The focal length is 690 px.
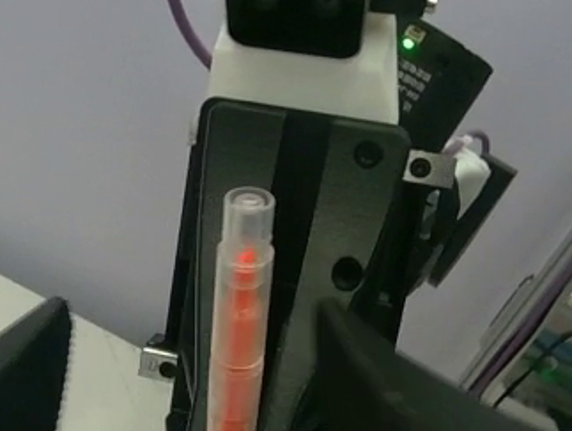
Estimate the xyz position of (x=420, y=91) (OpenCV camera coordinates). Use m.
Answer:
(0.050, -0.047, 0.268)

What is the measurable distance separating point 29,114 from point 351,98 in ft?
2.25

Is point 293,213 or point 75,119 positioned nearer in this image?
point 293,213

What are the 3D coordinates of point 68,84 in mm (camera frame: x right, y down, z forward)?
(-256, -153, 792)

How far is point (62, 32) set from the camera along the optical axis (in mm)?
773

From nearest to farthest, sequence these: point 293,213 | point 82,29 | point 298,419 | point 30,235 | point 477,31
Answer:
point 298,419, point 293,213, point 477,31, point 82,29, point 30,235

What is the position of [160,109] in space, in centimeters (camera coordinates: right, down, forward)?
(-14.6, -12.2, 79.1)

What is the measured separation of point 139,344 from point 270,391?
772mm

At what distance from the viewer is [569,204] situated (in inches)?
30.27

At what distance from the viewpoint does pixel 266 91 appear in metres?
0.21

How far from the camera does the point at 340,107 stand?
211mm

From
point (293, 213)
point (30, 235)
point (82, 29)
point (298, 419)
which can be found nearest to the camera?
point (298, 419)

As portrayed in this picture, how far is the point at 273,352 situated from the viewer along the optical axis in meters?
0.17

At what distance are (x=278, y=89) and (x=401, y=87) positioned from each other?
7.2cm

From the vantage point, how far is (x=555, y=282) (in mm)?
774

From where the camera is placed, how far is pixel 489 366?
32.18 inches

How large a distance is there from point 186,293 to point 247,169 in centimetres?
4.2

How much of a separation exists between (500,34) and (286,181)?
590 mm

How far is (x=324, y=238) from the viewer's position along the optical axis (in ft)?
0.60

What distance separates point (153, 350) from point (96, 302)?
2.267 feet

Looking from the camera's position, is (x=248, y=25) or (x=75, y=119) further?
(x=75, y=119)

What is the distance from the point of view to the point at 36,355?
11.5cm

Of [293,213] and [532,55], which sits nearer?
[293,213]
